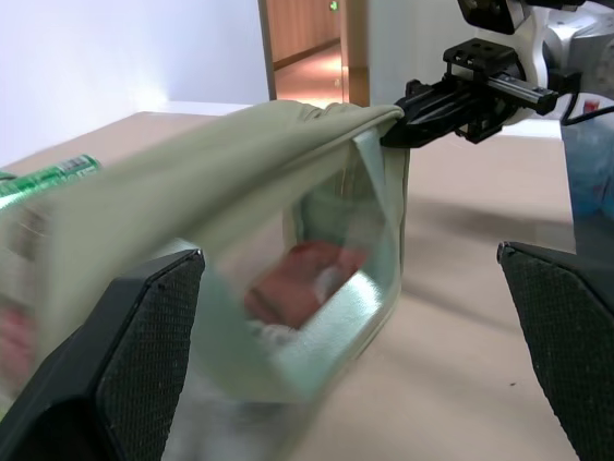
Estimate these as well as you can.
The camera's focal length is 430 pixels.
Need depth of the spot at pixel (382, 302) from the camera. Give it in centimeters. Just the number.
Answer: 27.7
Estimate how far from the lens the spot at pixel (351, 416) is. Give it in centimeters. Just the number.
Answer: 23.6
Tell me which of the spot at pixel (330, 256) and the spot at pixel (387, 407) is more distant from the lens.
Answer: spot at pixel (330, 256)
Depth reading at the spot at pixel (530, 334) (centimeters)? Just the number.
Answer: 8.7
Which of the spot at pixel (290, 254) or the spot at pixel (598, 402) is the shorter distance from the camera?
Answer: spot at pixel (598, 402)
how far is it the spot at pixel (351, 416) to the spot at pixel (598, 402)
Give it in centimeters. Just the number.
Answer: 18.8
